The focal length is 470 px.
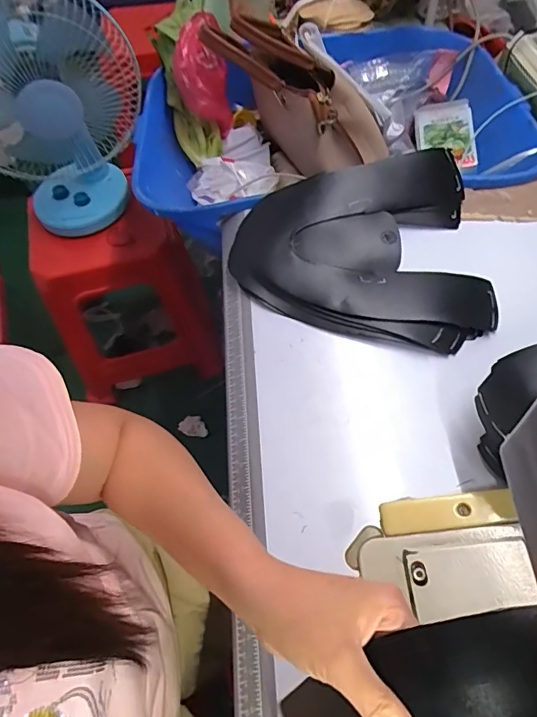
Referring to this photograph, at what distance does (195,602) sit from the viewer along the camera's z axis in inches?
20.56

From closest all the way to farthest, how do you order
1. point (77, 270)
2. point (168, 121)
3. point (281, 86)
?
point (281, 86) → point (168, 121) → point (77, 270)

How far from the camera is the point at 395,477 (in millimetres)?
459

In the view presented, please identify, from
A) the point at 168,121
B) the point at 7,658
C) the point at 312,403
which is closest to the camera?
the point at 7,658

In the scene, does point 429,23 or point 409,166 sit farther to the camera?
point 429,23

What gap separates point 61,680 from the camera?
263 millimetres

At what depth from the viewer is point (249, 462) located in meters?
0.477

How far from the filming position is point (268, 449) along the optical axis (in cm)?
47.3

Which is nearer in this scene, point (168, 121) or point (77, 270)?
point (168, 121)

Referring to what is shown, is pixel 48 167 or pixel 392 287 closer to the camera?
pixel 392 287

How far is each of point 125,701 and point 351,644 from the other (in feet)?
0.642

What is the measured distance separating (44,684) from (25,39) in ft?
3.057

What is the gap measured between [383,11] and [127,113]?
1.751 ft

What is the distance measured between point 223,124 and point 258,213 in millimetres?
304

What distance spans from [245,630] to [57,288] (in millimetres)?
843

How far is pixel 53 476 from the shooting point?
319mm

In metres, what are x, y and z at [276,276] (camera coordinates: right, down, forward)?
(0.010, -0.095, 0.544)

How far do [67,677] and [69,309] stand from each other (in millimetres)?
922

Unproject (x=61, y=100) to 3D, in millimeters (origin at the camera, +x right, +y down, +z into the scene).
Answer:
(-330, -412, 753)

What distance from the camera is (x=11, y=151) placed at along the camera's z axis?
2.843 ft

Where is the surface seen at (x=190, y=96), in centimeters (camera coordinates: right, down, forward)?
(-12.7, -42.7, 76.8)

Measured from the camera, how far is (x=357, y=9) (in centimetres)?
89.5

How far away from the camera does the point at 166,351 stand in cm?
125.2
